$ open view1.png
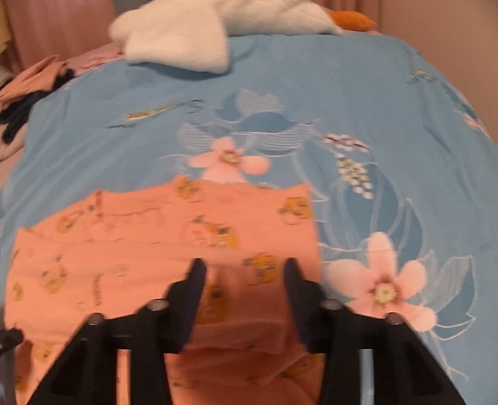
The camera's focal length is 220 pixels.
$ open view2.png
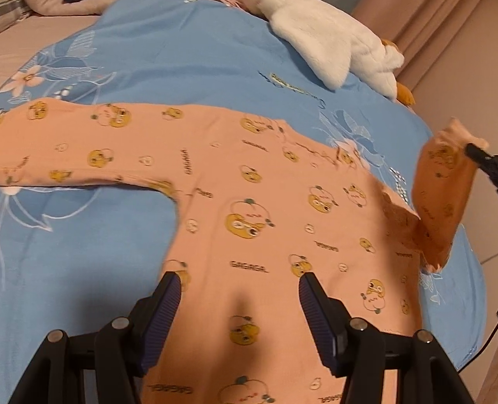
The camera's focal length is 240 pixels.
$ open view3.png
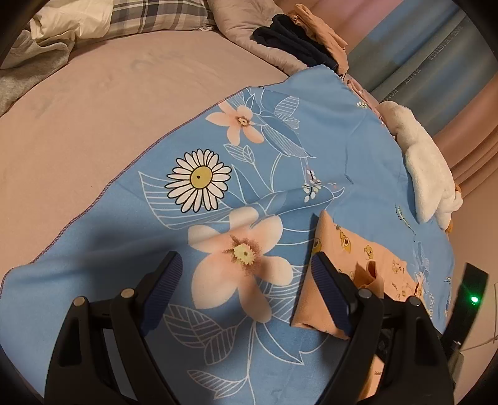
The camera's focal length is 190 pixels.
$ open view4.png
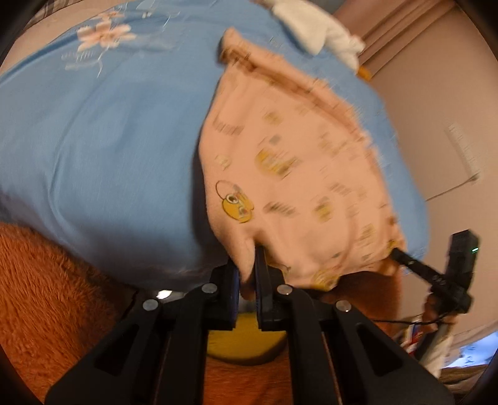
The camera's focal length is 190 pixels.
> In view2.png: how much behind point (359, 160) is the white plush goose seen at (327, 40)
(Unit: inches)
By about 3 in.
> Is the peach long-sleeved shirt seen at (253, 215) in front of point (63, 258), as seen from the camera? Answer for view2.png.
no
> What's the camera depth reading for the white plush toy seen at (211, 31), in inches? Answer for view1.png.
Estimated at 12 in.
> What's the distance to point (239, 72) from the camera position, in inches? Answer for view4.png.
The depth is 9 in.
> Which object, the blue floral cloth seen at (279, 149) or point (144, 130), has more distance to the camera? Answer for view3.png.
Probably the blue floral cloth seen at (279, 149).
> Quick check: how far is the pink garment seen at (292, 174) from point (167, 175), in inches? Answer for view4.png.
4 in or so.
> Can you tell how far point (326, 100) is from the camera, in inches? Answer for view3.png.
16 in from the camera.
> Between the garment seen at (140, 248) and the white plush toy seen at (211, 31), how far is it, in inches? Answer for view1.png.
About 15 in, straight-line.
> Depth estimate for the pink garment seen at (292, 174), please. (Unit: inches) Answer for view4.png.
I'd estimate 7 in.
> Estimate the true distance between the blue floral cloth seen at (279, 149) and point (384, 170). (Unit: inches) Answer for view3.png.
Somewhere around 15 in.
